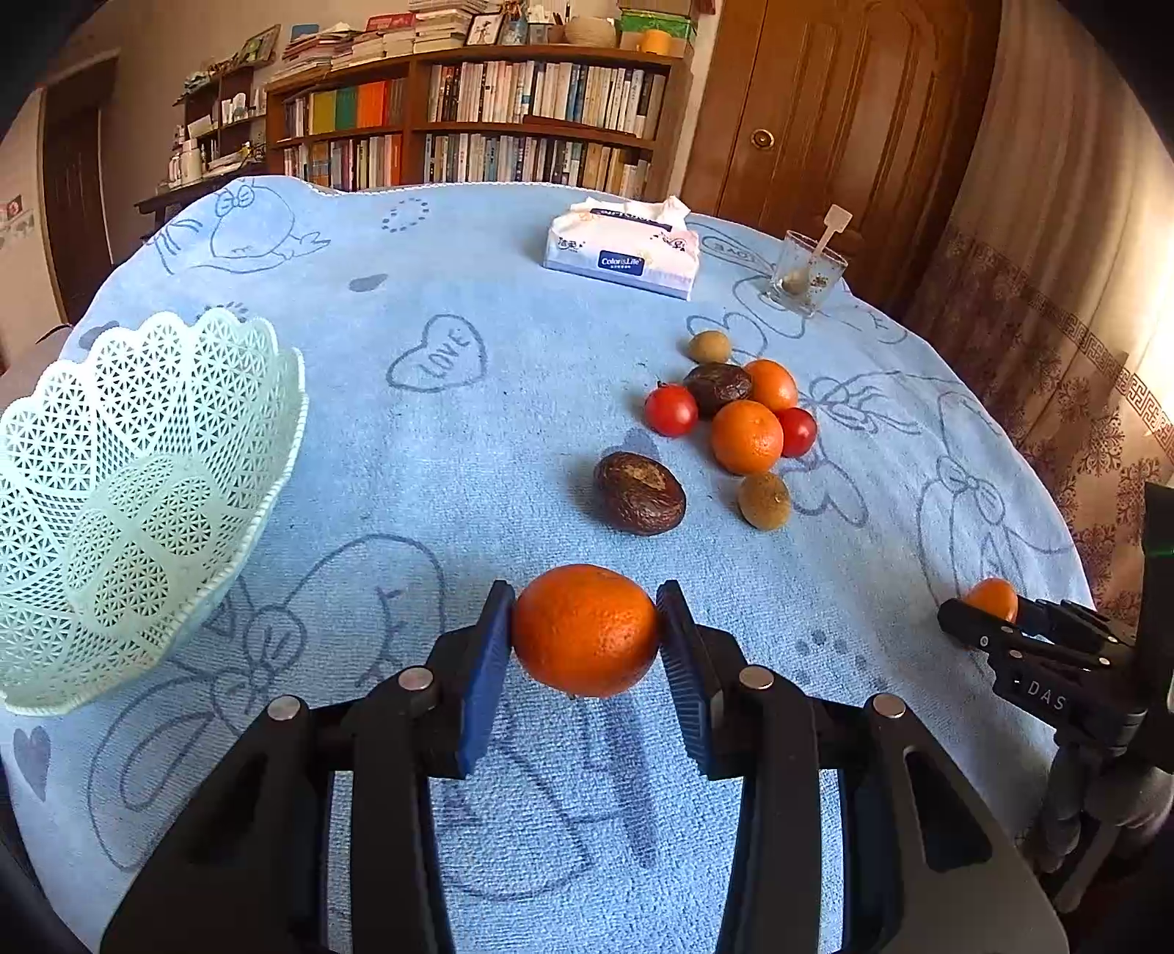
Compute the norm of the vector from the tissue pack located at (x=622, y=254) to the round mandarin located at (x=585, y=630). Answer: approx. 32.1 cm
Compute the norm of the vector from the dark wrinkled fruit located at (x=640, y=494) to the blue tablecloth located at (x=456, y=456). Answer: approx. 8.7 cm
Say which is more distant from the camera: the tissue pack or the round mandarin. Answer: the tissue pack
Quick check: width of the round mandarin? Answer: approx. 3.8 cm
